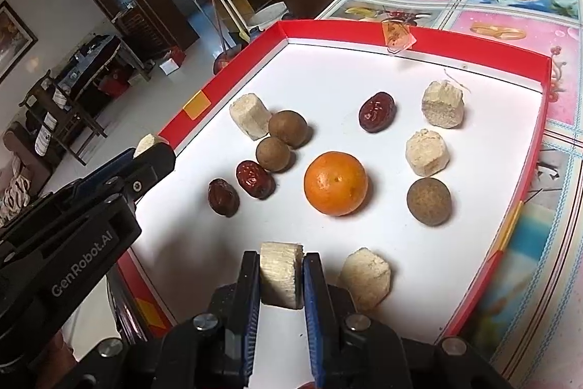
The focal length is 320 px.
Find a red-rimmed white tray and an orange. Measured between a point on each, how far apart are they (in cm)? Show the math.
Red-rimmed white tray: pixel (536, 62), depth ≈ 13.8 cm
Orange: pixel (334, 182), depth ≈ 15.0 cm
Difference across the image ≈ 15.2 cm
Depth difference = 15.0 - 13.8 = 1.2 cm
Straight-line distance = √(difference across the image² + depth difference²) = √(15.2² + 1.2²) = 15.2 cm
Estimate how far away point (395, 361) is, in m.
0.060
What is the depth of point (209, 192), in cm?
20.0
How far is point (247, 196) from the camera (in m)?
0.206
